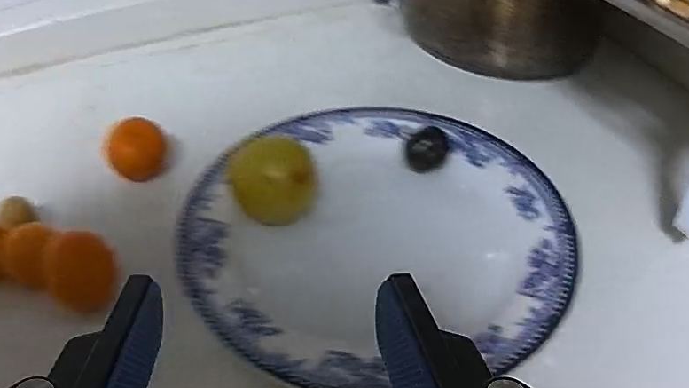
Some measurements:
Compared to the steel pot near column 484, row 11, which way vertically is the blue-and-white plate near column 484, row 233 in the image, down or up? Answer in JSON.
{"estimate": "down"}

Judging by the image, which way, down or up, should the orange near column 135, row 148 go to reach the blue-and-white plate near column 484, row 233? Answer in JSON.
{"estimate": "down"}

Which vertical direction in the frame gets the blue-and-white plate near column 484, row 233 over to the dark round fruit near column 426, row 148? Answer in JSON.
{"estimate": "up"}

